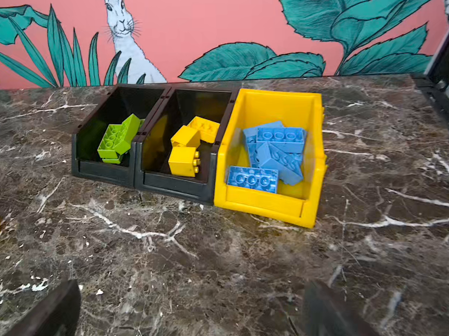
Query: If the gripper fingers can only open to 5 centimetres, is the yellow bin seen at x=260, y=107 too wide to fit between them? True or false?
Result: true
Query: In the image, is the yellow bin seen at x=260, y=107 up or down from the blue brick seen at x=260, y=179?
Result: up
